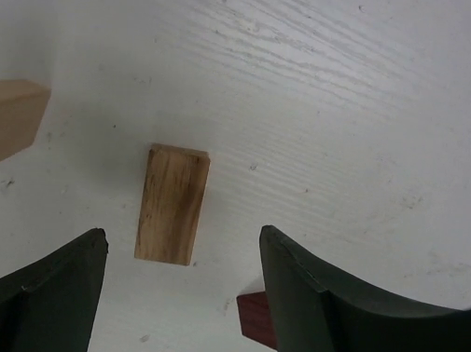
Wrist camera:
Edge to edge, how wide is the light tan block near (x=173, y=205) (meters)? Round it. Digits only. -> 0.03
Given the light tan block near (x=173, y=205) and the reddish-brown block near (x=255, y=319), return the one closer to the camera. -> light tan block
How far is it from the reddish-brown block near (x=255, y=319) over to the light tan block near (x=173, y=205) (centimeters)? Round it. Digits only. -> 9
